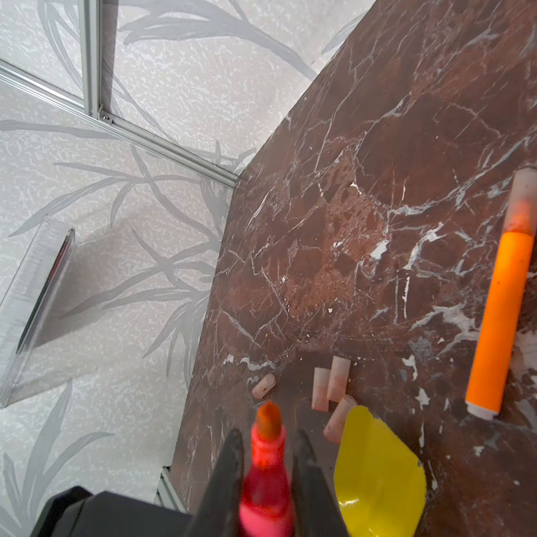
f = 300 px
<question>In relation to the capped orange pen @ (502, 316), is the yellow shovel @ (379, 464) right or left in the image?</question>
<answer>left</answer>
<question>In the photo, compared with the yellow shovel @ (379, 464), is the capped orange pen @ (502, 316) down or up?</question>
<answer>up</answer>
